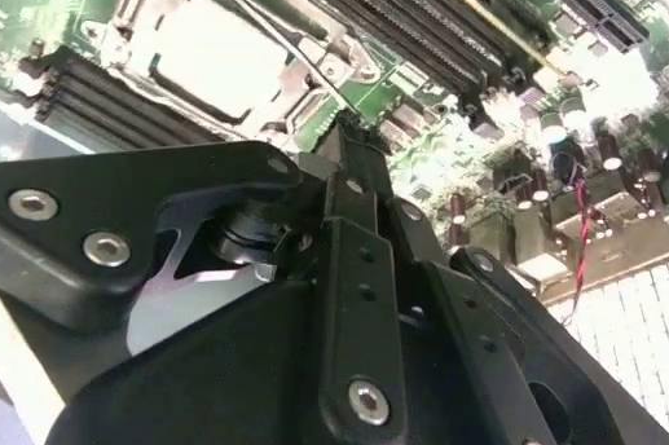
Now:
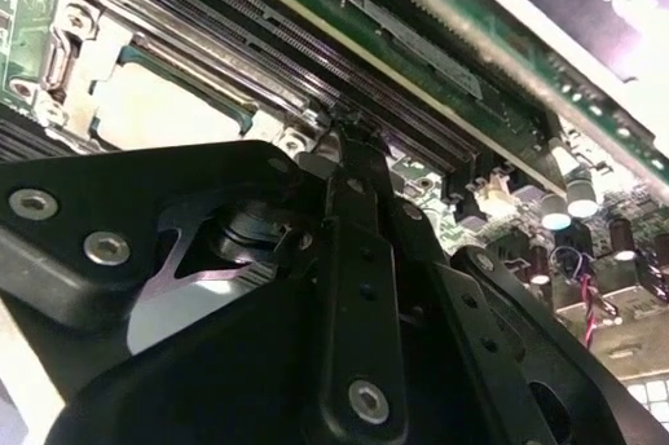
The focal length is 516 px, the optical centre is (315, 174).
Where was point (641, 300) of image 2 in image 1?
[627, 208]
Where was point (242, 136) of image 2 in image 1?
[286, 65]
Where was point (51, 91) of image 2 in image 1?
[120, 28]
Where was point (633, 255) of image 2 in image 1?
[619, 164]
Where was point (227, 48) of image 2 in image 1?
out of view
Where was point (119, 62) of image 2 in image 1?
out of view
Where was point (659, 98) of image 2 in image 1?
out of view
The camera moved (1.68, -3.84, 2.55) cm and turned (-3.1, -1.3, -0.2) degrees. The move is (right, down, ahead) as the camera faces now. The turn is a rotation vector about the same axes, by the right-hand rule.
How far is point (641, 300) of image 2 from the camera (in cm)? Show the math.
Same point in image 1: (627, 208)
Lens distortion: small
With the camera's turn undone = (627, 208) rotated by (3.1, 1.3, 0.2) degrees = (642, 181)
Parallax in y = 181 - 300 = -119 px
Pixels from centre = 181 - 174 = 7 px
Depth = (focal length × move down - pixels from centre × move ahead) / parallax = (516 × (-3.84) - 7 × 2.55) / (-119) = (-1981.44 - 17.85) / (-119) = -1999.29 / (-119) = 16.8 cm
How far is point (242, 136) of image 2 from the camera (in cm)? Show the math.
Same point in image 1: (286, 65)
Lens distortion: small
With the camera's turn undone = (286, 65) rotated by (3.1, 1.3, 0.2) degrees = (298, 36)
Parallax in y = 36 - 136 = -100 px
Pixels from centre = 36 - 174 = -138 px
Depth = (focal length × move down - pixels from centre × move ahead) / parallax = (516 × (-3.84) - (-138) × 2.55) / (-100) = (-1981.44 - (-351.9)) / (-100) = -1629.54 / (-100) = 16.3 cm
